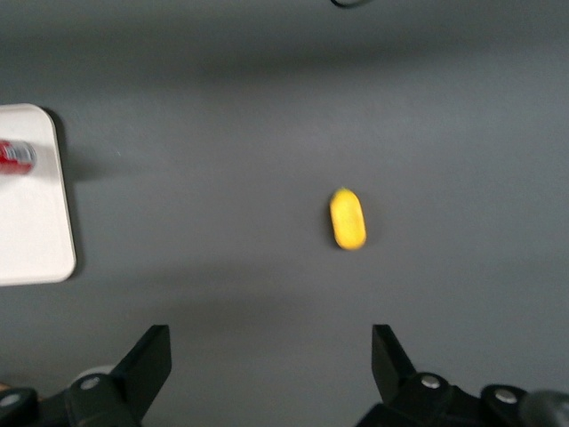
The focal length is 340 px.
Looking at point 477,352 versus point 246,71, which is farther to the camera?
point 477,352

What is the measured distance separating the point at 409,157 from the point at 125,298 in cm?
49.2

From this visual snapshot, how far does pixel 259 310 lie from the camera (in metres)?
0.545

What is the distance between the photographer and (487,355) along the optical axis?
1.831 feet

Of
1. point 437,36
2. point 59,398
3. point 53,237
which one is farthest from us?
point 53,237

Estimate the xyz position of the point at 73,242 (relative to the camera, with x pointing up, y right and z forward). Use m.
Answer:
(-0.044, -0.335, 0.529)

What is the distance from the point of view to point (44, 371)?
0.554 metres

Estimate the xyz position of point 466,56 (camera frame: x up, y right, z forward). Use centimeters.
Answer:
(23.1, 26.1, 49.8)

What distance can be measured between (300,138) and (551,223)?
0.414m

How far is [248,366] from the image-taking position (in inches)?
21.90

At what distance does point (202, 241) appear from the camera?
0.530 meters

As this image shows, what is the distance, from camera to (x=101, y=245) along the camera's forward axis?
1.737 feet

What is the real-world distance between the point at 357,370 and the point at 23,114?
65.1 cm

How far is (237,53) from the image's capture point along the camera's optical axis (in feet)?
1.628

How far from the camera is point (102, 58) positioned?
0.495 m

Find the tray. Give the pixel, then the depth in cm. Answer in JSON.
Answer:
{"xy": [36, 231], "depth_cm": 52.6}

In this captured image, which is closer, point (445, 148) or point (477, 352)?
point (445, 148)

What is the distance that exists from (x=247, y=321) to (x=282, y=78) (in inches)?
14.86
